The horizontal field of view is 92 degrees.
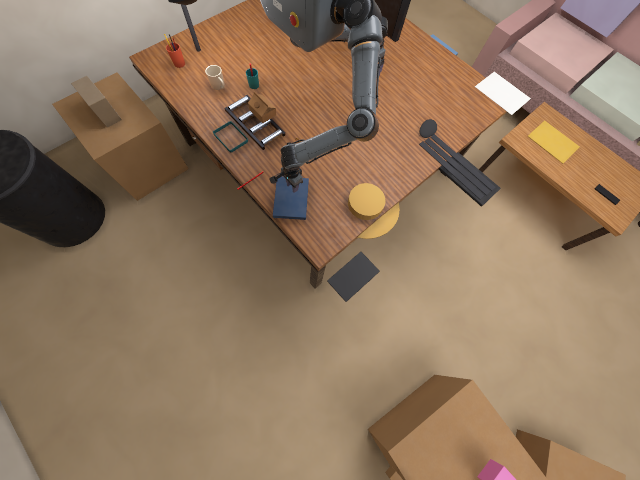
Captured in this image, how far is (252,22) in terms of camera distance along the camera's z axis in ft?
6.457

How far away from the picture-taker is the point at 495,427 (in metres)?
1.478

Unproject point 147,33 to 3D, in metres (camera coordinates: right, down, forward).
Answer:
(-1.290, -1.544, 2.292)

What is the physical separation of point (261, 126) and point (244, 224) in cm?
85.7

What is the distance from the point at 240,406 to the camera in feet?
6.144

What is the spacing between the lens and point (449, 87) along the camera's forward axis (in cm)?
186.0

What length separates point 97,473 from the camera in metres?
1.718

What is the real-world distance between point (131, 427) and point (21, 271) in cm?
131.3

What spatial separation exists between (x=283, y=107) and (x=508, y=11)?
2996 millimetres

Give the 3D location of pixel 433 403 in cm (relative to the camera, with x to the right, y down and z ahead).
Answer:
(58.8, 84.8, 158.9)

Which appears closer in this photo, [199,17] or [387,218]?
[387,218]

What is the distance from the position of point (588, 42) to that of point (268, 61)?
2.531 metres

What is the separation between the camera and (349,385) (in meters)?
1.947

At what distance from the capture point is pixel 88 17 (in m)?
1.991

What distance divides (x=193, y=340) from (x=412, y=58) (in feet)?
7.484

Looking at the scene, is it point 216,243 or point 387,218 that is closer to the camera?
point 387,218

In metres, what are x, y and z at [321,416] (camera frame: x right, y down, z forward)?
(0.009, 1.081, 1.877)

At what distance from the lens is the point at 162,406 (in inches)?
72.85

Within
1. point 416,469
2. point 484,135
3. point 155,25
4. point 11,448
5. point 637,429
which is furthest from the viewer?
point 484,135

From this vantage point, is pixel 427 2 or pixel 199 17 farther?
pixel 427 2

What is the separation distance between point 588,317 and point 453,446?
1.548 meters

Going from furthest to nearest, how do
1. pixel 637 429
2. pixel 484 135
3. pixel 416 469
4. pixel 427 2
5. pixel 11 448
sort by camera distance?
pixel 427 2 → pixel 484 135 → pixel 637 429 → pixel 11 448 → pixel 416 469

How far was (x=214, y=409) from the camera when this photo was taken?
6.101 ft
